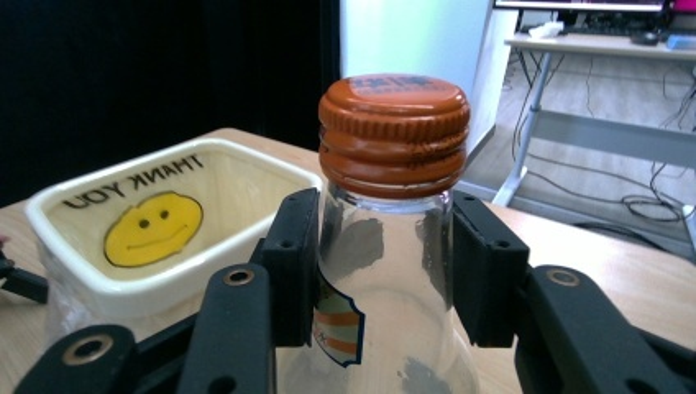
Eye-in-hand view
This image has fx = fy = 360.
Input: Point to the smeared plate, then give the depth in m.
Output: Smeared plate not found.
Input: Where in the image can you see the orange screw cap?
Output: (394,130)
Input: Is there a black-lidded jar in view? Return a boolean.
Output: False
